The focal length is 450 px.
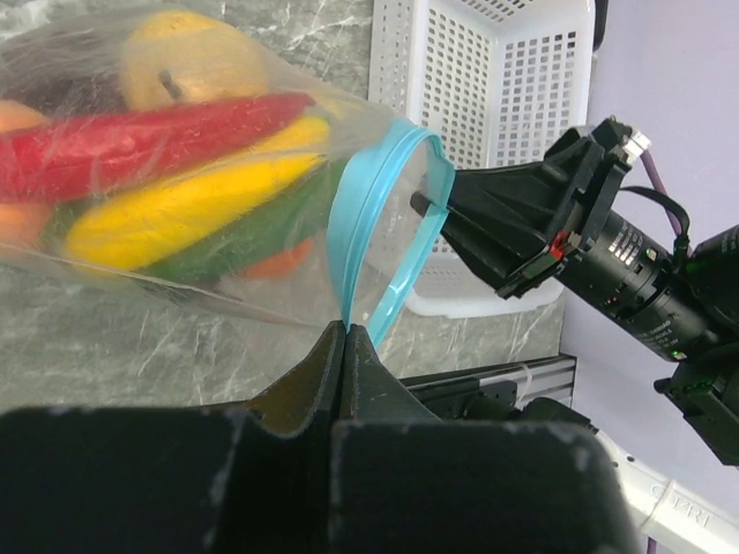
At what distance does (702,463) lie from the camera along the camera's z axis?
0.645 meters

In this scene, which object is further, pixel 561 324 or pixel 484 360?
pixel 561 324

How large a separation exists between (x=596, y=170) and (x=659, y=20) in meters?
0.613

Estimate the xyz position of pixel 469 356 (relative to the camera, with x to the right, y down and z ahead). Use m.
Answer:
(0.132, 0.099, 0.588)

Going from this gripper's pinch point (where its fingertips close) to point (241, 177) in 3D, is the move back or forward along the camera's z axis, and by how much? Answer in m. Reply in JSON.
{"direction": "forward", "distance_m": 0.063}

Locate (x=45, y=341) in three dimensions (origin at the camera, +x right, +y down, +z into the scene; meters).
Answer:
(-0.212, 0.040, 0.294)

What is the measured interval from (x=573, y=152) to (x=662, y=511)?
0.350m

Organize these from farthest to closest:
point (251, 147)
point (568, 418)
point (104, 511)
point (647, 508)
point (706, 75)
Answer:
1. point (706, 75)
2. point (568, 418)
3. point (647, 508)
4. point (251, 147)
5. point (104, 511)

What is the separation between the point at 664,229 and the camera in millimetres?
680

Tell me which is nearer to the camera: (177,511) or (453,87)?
(177,511)

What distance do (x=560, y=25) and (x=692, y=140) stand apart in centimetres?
31.9

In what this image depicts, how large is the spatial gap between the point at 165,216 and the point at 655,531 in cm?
49.1

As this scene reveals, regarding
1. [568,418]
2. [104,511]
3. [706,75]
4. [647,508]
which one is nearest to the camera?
[104,511]

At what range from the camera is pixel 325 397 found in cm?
8.6

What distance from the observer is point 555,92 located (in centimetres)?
50.3

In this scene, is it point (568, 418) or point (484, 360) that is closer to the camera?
point (568, 418)

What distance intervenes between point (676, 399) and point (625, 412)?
1.676ft

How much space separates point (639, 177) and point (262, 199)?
0.617m

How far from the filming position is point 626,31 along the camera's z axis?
2.374 feet

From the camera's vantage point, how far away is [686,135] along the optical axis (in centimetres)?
66.0

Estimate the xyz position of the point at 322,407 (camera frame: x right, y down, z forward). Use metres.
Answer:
(-0.008, 0.023, 0.080)

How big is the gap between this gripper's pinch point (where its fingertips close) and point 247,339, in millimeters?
254

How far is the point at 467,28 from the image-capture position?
502mm

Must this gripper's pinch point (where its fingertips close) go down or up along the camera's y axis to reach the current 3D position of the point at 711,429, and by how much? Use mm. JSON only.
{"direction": "down", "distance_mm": 74}

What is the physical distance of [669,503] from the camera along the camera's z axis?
41.2 cm

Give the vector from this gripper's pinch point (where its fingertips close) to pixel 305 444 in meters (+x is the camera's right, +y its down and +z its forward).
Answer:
(-0.001, 0.000, -0.101)

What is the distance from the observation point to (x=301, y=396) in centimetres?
8.6
